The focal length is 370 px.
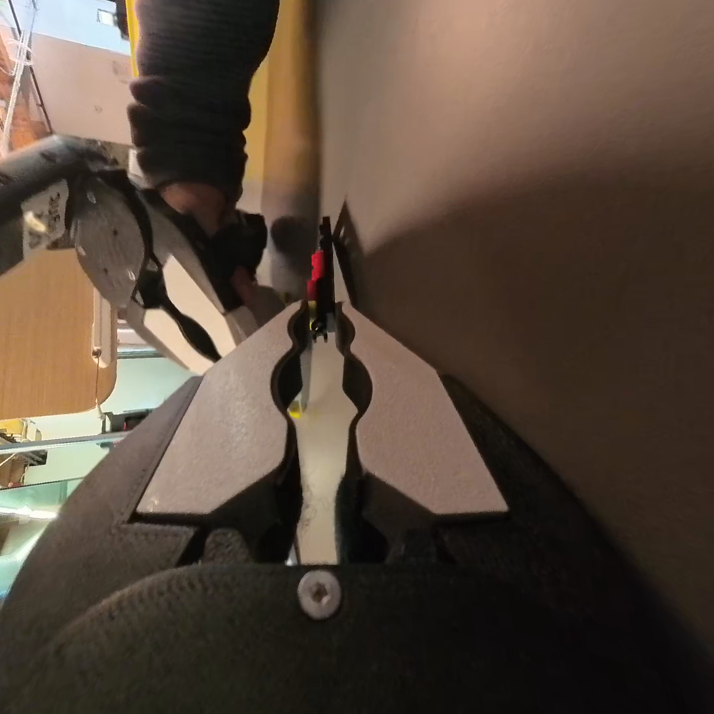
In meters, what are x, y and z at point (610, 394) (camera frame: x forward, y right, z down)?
(0.069, 0.043, 0.006)

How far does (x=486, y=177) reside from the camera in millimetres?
90

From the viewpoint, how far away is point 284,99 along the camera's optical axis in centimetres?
23.0

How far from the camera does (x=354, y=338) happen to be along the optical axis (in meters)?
0.111

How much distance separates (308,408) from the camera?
0.207 m

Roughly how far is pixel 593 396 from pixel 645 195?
3.4 centimetres

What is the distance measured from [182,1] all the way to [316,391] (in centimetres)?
20.3

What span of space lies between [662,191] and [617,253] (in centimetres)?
1.0

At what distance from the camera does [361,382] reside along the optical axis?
0.333 feet

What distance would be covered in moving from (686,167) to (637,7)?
29 mm

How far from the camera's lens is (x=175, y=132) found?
0.632ft

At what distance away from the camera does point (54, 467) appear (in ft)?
15.363

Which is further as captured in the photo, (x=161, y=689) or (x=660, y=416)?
(x=660, y=416)

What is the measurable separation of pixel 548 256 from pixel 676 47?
34 mm

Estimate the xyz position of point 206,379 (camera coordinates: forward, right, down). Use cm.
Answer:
(9.1, -3.9, 0.6)

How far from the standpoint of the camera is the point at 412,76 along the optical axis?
0.373 feet

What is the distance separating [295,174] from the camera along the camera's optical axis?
0.703ft

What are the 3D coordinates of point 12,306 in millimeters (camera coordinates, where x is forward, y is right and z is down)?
(483, -499, -74)

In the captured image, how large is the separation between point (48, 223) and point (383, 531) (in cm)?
21.8
